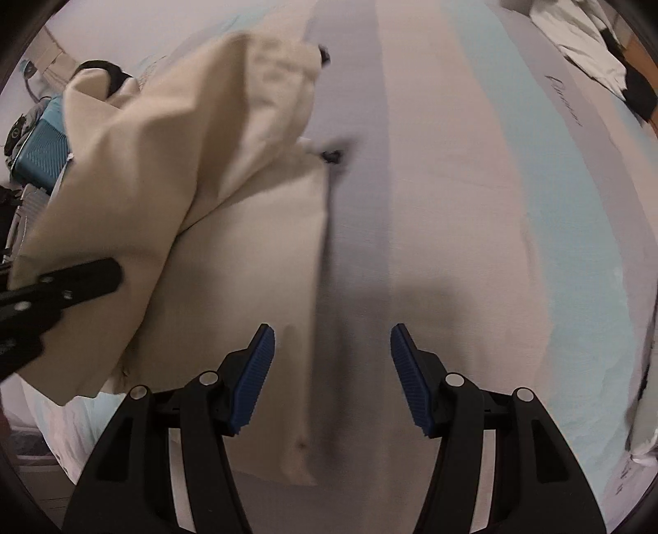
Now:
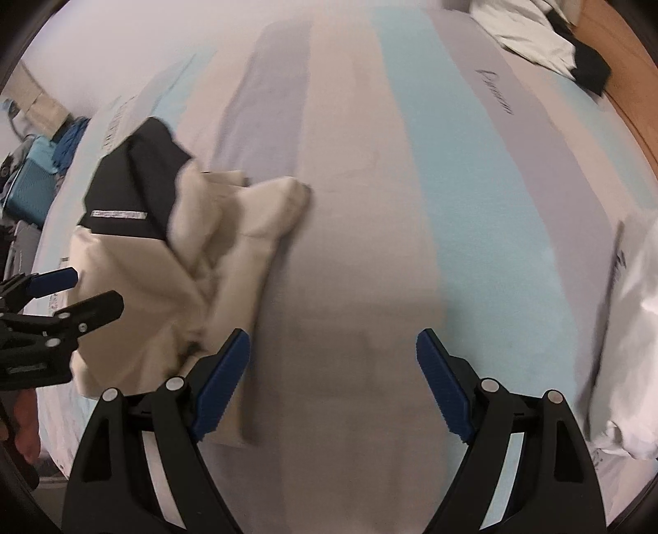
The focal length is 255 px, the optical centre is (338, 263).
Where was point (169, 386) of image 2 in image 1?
on the gripper
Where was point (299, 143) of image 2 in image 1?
[387, 120]
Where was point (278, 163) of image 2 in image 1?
[364, 140]
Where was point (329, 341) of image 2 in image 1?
hidden
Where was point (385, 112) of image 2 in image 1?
[478, 105]
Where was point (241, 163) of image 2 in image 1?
[310, 132]
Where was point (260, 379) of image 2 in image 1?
[350, 424]
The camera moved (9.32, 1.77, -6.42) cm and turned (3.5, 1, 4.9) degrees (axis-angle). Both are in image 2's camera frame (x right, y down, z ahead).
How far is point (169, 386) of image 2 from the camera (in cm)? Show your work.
In image 1: it moves with the camera, so can't triangulate
Estimated depth ~ 6.6 cm
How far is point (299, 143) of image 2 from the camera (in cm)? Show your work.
In image 1: (387, 120)
Lens distortion: too large to triangulate
Estimated depth ~ 32.8 cm
